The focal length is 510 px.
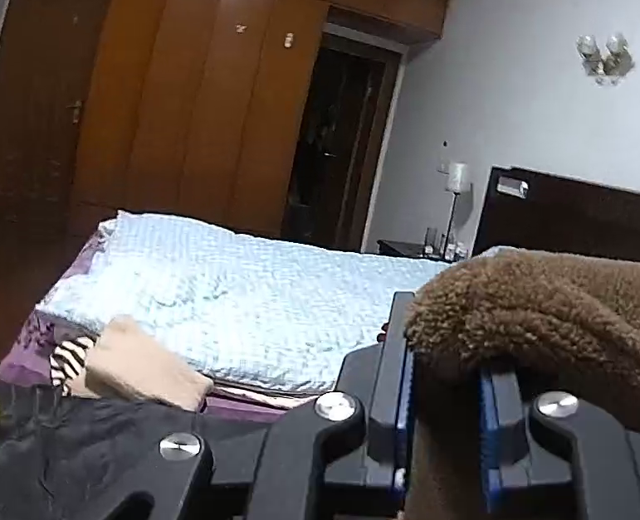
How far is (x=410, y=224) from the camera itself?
12.281 ft

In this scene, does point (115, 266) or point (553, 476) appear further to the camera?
point (115, 266)

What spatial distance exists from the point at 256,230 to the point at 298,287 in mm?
1914

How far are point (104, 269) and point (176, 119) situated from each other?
2.143 metres

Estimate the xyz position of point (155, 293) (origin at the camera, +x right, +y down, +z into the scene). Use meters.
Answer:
(-0.470, 0.104, 1.403)

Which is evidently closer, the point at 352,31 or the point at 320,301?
the point at 320,301

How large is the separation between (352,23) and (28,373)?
11.802ft

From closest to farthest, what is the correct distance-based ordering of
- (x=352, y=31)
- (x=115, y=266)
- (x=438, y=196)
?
(x=115, y=266) < (x=438, y=196) < (x=352, y=31)

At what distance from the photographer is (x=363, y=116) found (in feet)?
14.495

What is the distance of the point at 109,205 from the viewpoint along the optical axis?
329.8 cm

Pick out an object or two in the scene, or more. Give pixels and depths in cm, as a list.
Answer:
- wardrobe [188, 75]: 320.8 cm
- folded beige cloth [146, 370]: 94.8 cm
- light-blue quilt [254, 291]: 165.8 cm

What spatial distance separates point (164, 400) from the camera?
0.902 meters

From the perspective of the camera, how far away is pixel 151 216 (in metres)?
2.135

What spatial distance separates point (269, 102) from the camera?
341.1cm

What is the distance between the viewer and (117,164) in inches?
127.68

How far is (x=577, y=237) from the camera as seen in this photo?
6.840 feet

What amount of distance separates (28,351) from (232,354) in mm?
509

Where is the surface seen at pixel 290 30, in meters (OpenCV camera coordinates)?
(-0.260, -1.567, 3.297)
